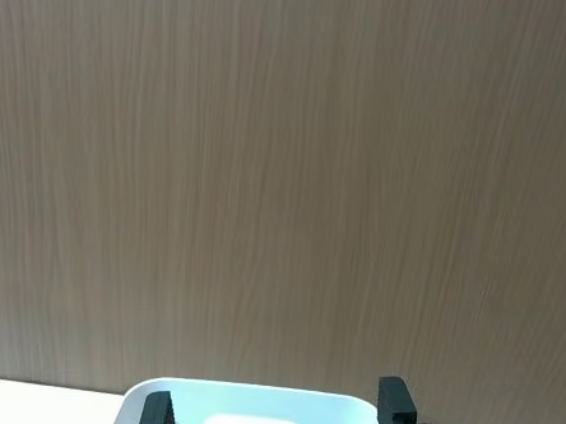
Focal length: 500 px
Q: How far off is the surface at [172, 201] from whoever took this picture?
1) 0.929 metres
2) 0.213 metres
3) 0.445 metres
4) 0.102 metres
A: 3) 0.445 metres
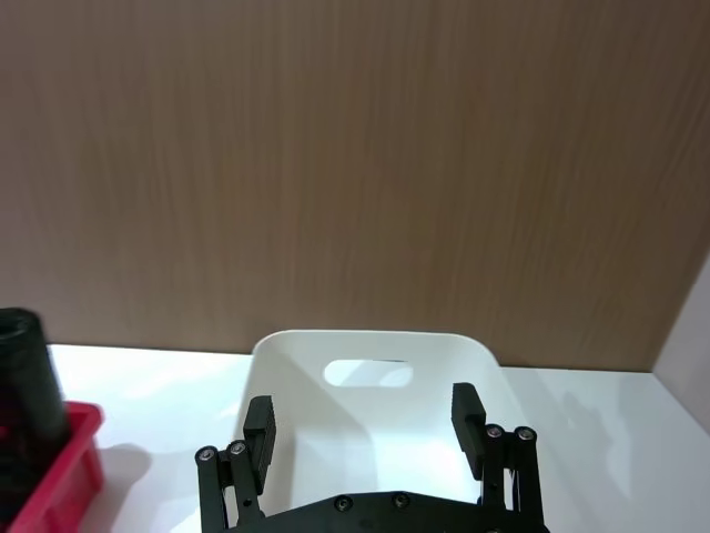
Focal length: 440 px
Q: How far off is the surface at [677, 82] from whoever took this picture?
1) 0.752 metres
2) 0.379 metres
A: 2) 0.379 metres
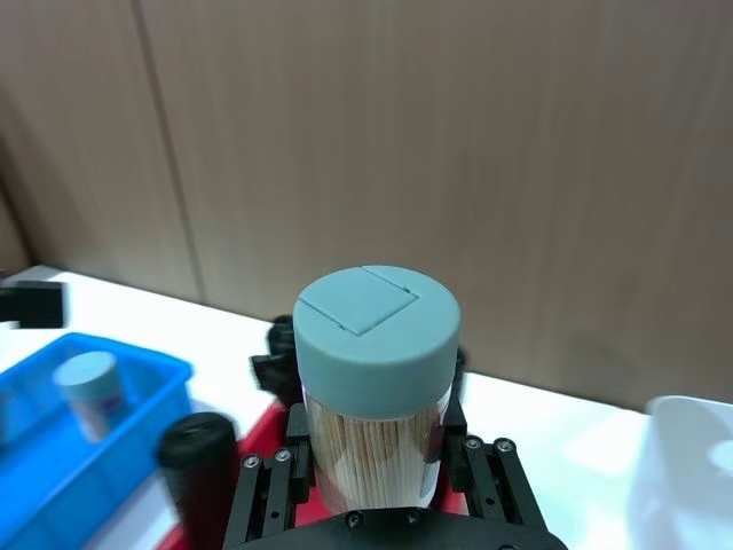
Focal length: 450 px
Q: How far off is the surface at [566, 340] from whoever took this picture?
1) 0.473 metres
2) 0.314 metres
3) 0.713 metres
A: 1) 0.473 metres
